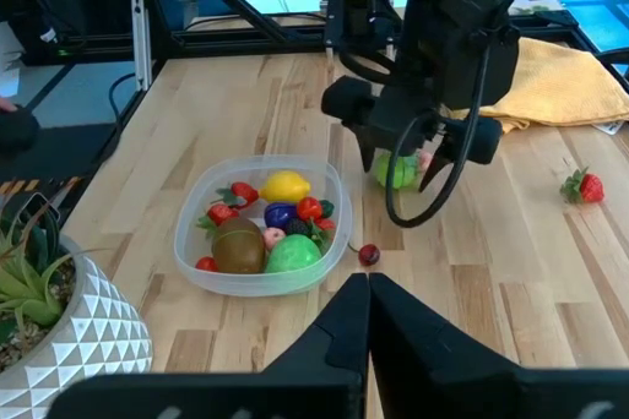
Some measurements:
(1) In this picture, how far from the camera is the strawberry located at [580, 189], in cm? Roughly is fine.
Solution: 43
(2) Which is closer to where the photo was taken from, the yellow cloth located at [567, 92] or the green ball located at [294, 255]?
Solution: green ball
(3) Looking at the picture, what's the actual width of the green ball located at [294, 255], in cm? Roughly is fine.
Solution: 3
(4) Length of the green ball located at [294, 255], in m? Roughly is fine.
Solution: 0.05
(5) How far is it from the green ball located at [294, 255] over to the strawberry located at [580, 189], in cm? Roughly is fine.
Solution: 32
